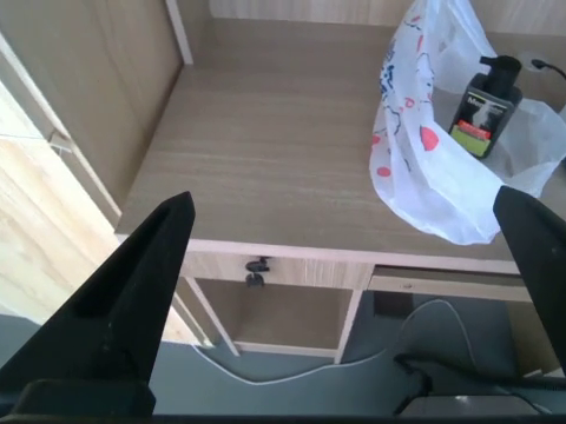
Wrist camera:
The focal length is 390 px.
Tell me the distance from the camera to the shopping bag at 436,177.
41.9cm
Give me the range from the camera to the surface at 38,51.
36.9cm
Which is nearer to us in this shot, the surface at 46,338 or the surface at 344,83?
the surface at 46,338
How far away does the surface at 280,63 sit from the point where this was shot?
64.7cm
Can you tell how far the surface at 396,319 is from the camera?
109.8cm
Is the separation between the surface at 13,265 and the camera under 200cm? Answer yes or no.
yes
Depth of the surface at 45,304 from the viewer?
89.5cm
